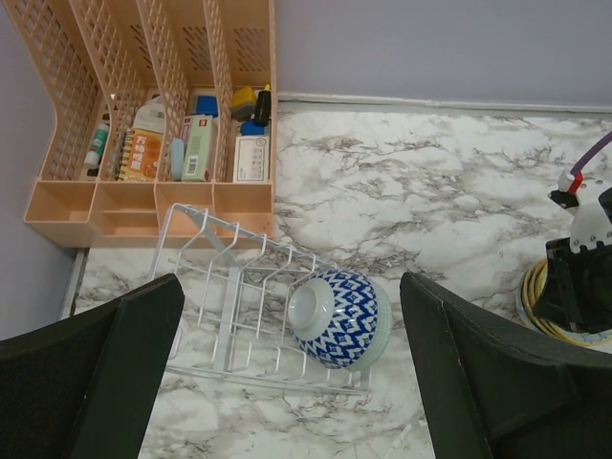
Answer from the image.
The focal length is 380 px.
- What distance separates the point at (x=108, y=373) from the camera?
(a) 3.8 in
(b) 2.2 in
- a
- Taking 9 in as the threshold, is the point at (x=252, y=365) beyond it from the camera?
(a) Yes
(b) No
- a
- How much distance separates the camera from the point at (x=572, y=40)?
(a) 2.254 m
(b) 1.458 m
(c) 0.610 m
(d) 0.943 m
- c
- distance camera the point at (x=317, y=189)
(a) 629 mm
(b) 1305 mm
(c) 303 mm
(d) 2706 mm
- a
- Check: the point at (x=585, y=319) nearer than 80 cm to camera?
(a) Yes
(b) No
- a
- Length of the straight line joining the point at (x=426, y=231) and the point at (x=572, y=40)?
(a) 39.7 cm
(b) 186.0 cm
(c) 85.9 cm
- a
